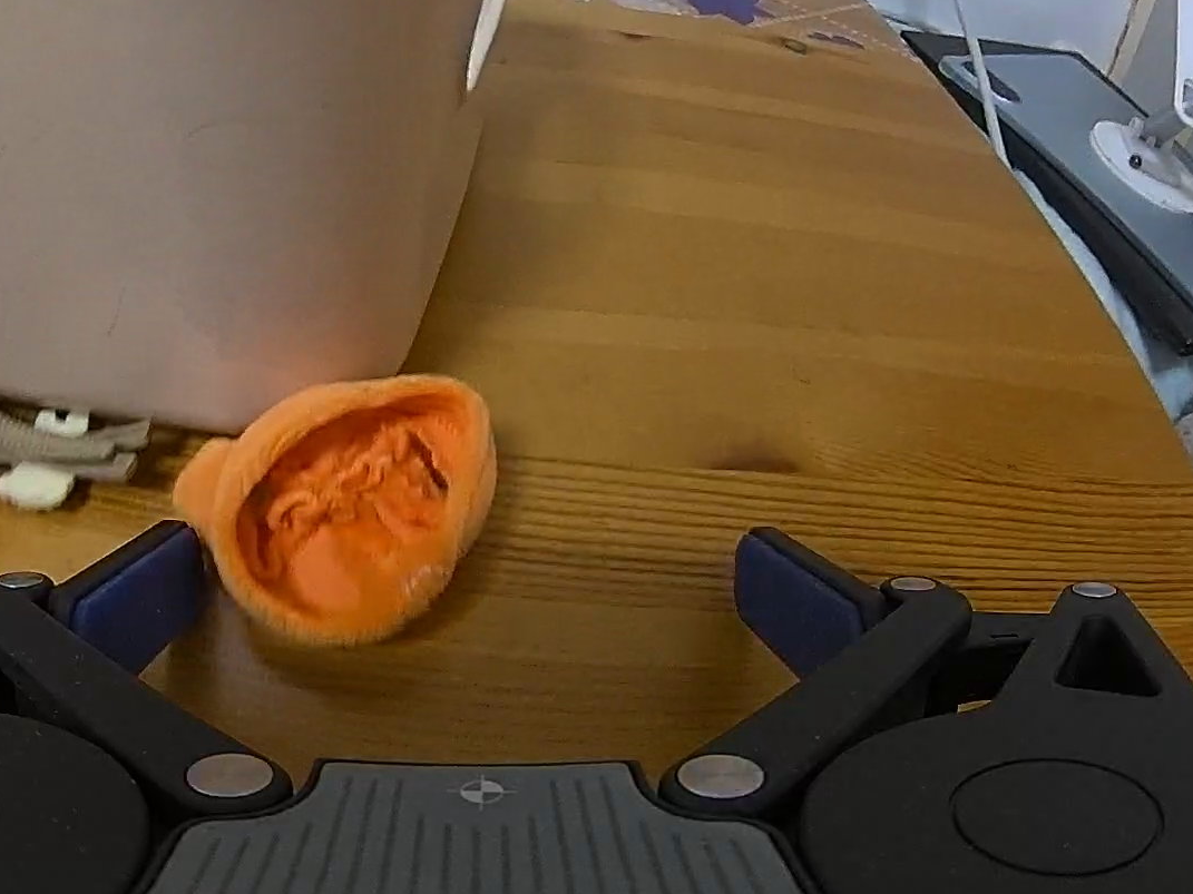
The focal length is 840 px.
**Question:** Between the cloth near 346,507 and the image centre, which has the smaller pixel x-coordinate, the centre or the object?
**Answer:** the object

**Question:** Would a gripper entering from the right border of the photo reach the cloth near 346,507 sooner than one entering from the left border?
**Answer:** no

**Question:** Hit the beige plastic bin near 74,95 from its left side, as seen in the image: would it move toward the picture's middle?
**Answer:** yes

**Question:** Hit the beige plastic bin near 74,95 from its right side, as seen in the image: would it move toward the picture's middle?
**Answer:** no

